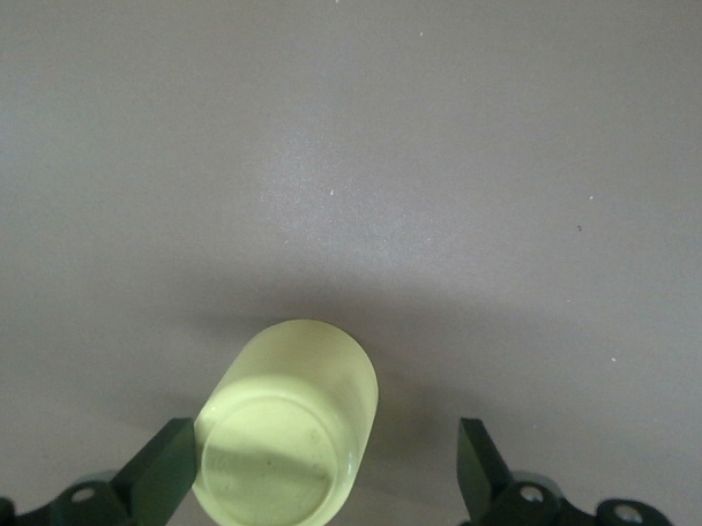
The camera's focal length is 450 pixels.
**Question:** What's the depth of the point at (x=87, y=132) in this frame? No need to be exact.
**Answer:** 23 cm.

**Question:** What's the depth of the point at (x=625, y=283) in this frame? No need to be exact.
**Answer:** 22 cm.

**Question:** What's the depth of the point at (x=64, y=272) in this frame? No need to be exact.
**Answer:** 23 cm.

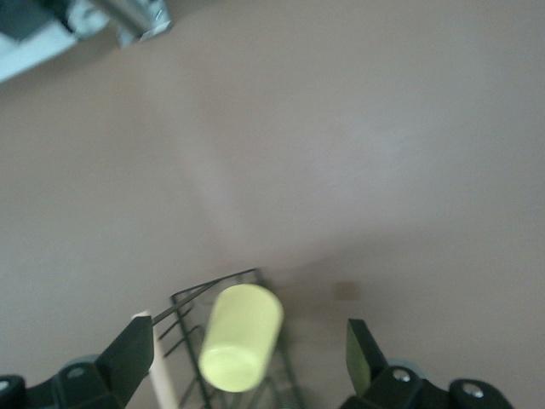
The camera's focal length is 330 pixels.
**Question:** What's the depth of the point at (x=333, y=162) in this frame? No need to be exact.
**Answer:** 42 cm.

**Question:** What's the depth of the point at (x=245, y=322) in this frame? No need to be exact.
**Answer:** 29 cm.

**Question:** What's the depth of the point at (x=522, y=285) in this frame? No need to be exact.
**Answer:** 38 cm.

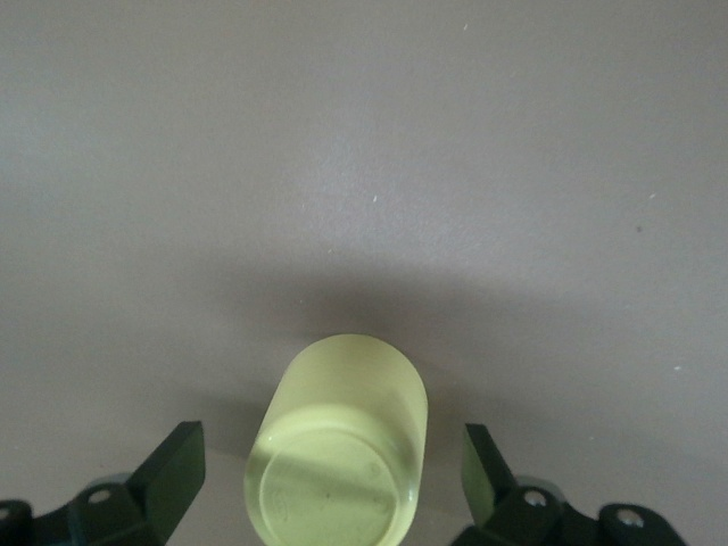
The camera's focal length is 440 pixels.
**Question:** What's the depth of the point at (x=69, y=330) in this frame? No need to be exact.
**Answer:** 23 cm.

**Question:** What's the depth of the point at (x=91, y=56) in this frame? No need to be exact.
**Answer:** 22 cm.

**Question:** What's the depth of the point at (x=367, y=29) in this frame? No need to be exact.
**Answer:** 21 cm.

